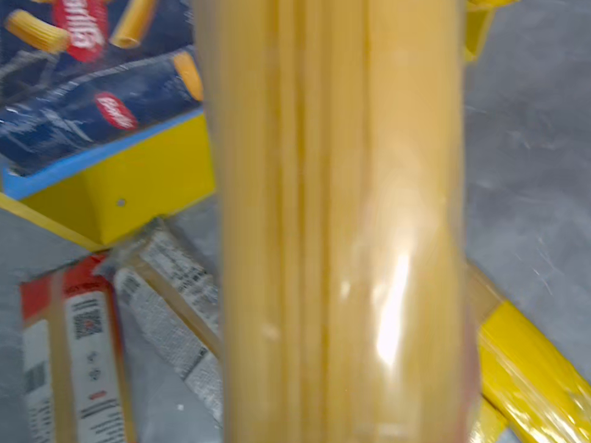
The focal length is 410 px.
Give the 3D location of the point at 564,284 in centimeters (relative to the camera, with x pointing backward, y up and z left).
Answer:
(-39.1, -6.2, -27.8)

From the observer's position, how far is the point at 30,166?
0.341 meters

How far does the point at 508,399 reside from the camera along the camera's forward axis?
34.7 cm

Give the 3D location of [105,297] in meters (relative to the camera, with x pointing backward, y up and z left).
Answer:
(-0.463, -0.070, 0.190)

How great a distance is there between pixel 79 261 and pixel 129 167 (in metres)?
0.109

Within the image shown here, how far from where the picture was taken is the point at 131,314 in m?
0.468

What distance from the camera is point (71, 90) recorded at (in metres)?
0.300

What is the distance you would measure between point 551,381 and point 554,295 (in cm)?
8.6

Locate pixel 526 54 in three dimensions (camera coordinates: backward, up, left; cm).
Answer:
(-48.3, 20.6, -30.4)

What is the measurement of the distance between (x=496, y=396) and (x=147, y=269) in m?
0.353

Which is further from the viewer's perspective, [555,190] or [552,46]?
[552,46]

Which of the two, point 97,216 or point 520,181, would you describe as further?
point 97,216

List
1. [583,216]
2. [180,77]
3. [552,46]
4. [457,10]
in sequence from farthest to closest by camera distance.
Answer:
[552,46] → [583,216] → [180,77] → [457,10]

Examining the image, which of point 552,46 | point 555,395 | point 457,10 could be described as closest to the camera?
point 457,10

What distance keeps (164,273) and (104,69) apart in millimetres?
204

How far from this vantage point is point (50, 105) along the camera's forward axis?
0.301 metres

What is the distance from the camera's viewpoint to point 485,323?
36.8 cm

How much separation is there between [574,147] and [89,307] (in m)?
0.552

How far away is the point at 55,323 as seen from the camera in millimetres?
445

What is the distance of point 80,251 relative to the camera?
1.648 feet

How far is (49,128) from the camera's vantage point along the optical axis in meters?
0.313

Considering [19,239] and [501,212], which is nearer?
[501,212]

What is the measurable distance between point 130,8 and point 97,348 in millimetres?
295
